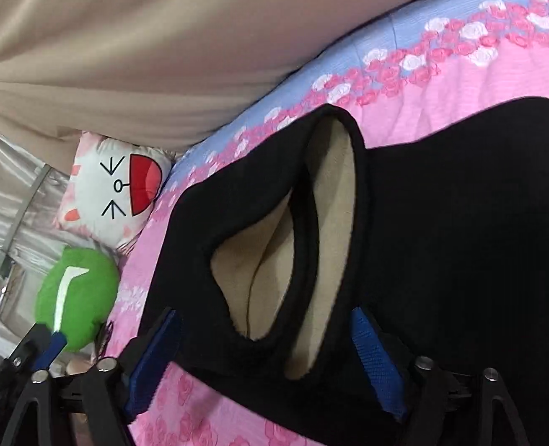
Let me know the depth of the pants at pixel (473, 235).
9.8 centimetres.
Let me know the depth of the spot at pixel (288, 53).
37.5 centimetres.
Let me know the depth of the spot at pixel (408, 363).
6.6 centimetres.
Let me know the depth of the spot at pixel (95, 196).
66.1 centimetres.
